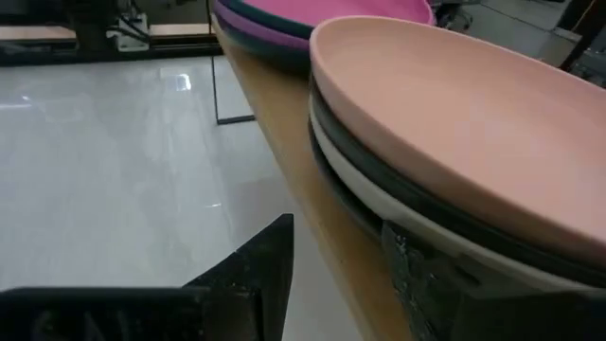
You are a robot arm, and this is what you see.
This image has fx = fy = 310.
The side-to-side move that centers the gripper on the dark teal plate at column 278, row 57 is 1.1 inches to the left.
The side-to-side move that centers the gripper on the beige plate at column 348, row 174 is 0.2 inches to the right.
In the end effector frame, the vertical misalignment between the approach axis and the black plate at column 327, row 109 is 1.5 inches up.
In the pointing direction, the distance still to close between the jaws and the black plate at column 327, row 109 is 0.9 inches.
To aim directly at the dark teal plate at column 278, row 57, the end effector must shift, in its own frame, up.
